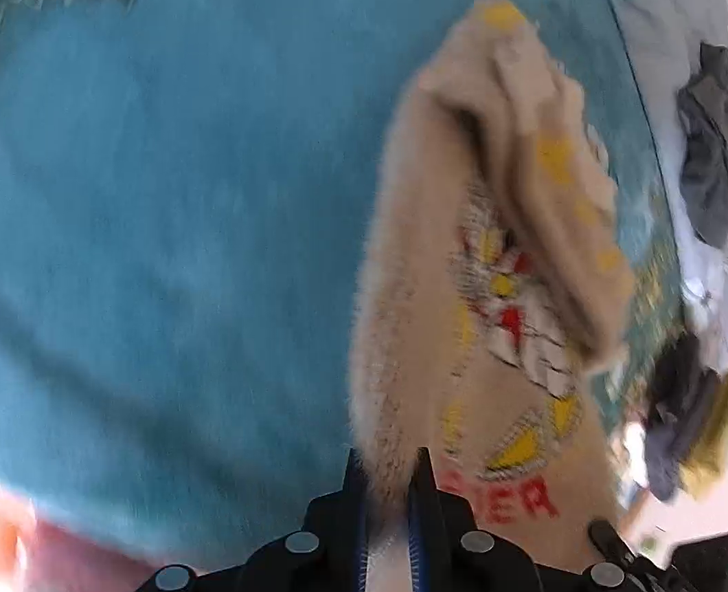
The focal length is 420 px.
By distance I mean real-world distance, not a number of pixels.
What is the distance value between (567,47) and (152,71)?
0.355 meters

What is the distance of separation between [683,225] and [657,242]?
8.1 cm

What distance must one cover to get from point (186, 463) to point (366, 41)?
0.873 ft

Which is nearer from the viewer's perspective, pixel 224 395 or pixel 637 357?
pixel 224 395

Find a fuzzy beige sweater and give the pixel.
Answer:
[484,292]

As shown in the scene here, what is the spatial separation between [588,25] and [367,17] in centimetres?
28.6

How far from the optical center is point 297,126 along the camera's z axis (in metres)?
0.212

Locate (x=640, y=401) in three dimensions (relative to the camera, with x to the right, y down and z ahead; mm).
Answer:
(485, 175, 609)

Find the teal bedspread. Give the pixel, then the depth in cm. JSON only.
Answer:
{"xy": [134, 208], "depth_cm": 17.8}

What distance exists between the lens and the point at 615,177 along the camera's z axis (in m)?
0.404

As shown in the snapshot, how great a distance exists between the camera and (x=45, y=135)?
0.145 m

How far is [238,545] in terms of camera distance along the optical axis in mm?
232

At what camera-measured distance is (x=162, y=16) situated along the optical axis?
0.522 feet

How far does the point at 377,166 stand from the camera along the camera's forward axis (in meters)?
0.244

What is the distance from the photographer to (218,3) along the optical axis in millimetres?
172

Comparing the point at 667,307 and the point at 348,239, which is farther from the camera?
the point at 667,307

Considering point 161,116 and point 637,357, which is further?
point 637,357

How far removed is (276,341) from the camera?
0.232 metres

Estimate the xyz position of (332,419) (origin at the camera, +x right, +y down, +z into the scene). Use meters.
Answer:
(-0.020, 0.078, 0.260)
